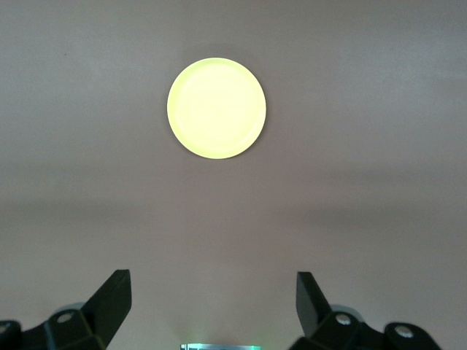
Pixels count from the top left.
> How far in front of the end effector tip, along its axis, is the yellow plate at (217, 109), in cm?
39.7 cm
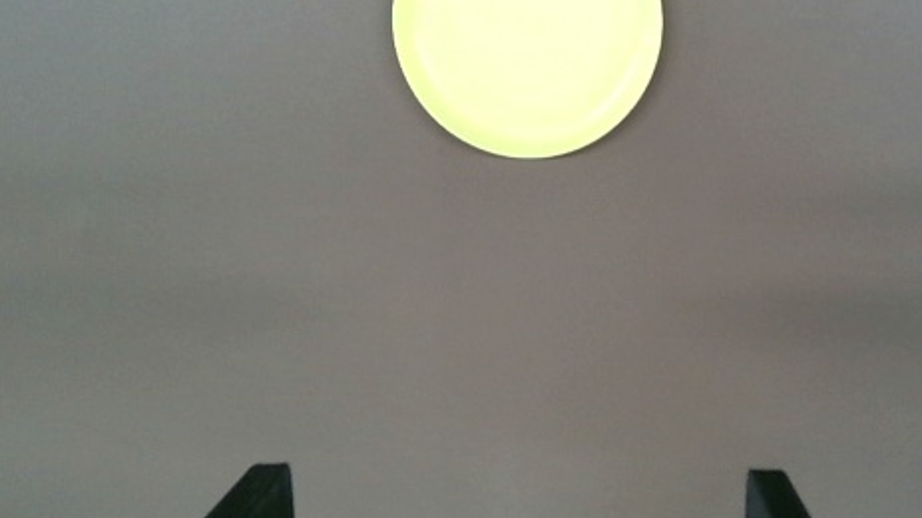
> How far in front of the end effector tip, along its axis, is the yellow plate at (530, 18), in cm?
39.6 cm
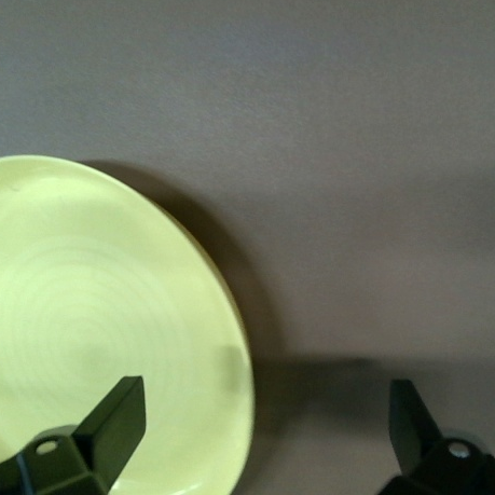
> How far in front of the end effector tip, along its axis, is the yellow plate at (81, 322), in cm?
2.9 cm
